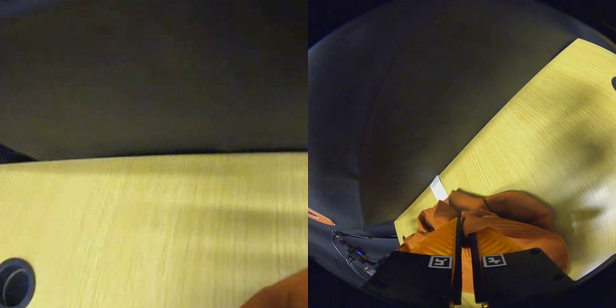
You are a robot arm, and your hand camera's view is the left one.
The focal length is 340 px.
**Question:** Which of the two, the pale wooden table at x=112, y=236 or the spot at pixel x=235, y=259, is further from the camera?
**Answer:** the pale wooden table at x=112, y=236

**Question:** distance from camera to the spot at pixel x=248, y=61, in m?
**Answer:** 0.167 m

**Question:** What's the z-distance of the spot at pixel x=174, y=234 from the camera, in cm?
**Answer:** 25.0 cm

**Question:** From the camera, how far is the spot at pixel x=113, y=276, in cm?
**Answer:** 24.5 cm

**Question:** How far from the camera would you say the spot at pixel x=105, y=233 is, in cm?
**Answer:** 27.3 cm

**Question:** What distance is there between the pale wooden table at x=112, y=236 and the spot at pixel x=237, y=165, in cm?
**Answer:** 12.2 cm

